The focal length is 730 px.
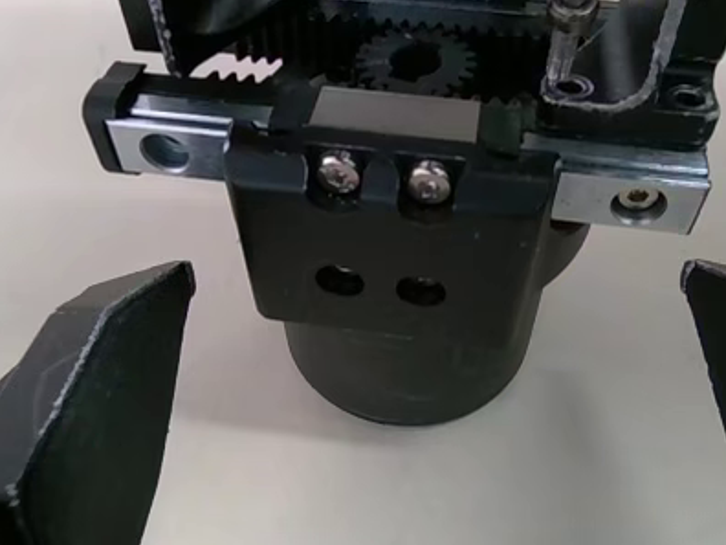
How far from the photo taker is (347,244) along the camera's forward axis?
0.082 metres

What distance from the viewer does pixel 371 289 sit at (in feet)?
0.286

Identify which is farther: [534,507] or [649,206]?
[534,507]

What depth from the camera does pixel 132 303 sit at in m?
0.084

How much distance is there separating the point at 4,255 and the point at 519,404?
0.109 metres

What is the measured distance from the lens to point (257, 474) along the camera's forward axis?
0.122 metres

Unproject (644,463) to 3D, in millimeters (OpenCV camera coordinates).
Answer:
(47, 32, 121)

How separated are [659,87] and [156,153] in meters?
0.061

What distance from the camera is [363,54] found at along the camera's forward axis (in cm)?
9.6

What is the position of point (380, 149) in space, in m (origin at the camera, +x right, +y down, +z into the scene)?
(0.002, -0.013, 0.075)

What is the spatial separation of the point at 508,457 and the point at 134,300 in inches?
2.73

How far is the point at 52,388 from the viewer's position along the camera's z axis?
6.7cm

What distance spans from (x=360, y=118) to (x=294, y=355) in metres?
0.062

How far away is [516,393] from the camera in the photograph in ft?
0.425

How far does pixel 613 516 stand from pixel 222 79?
0.089 meters

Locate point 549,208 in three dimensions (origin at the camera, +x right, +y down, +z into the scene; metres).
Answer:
(0.020, -0.007, 0.076)

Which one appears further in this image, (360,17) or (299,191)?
(360,17)

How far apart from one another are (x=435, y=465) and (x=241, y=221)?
61 millimetres

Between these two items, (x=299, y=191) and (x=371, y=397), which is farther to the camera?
(x=371, y=397)

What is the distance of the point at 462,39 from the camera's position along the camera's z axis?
0.099 meters

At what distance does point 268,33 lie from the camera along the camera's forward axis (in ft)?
0.331
